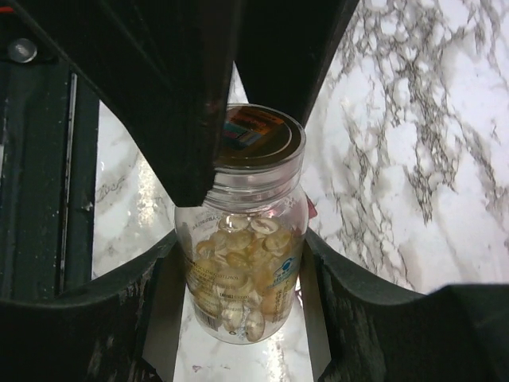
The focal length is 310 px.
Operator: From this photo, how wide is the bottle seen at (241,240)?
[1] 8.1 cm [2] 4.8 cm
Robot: [2] 4.8 cm
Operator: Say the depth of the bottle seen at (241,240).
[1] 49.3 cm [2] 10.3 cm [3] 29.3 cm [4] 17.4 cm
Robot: [2] 10.3 cm
